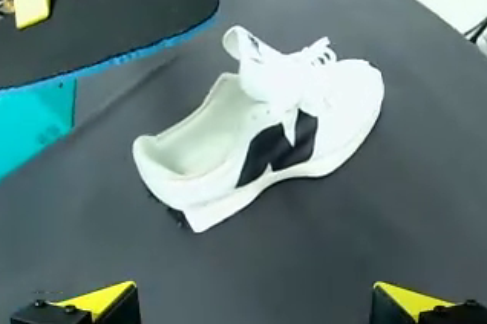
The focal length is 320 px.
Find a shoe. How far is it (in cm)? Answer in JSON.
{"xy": [284, 119], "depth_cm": 30.5}
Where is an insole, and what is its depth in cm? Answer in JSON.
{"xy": [114, 20], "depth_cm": 14.4}
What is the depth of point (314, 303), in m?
0.29
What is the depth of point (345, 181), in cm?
34.6
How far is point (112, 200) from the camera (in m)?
0.40
